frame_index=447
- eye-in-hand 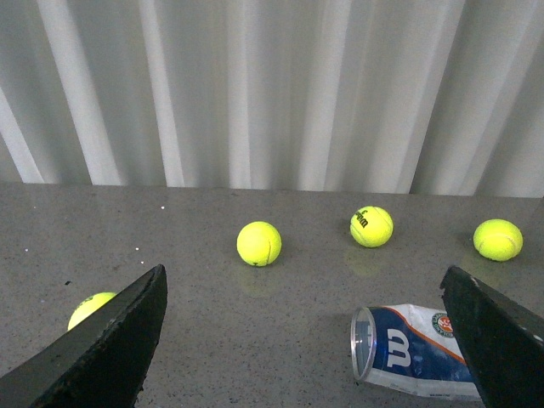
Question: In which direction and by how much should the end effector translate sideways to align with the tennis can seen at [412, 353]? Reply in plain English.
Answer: For the tennis can seen at [412, 353]: 13.0 centimetres to the right.

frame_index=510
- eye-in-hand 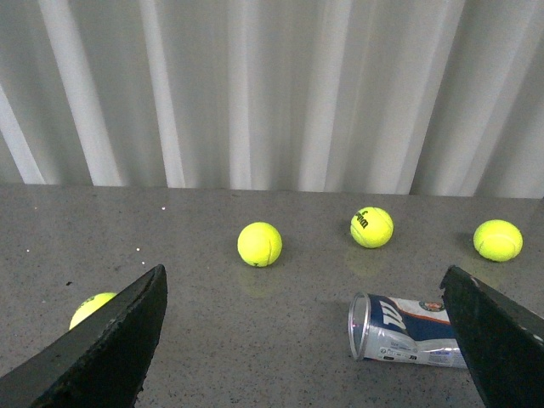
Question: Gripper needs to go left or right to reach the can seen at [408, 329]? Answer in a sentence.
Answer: For the can seen at [408, 329], it's right.

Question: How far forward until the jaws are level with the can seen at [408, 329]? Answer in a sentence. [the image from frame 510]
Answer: That'd be 17.6 centimetres.

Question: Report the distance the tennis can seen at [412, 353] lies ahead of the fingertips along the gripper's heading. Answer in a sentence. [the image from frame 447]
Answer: It's 13.8 centimetres.

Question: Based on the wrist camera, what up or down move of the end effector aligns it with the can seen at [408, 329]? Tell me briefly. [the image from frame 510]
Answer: 22.9 centimetres down.

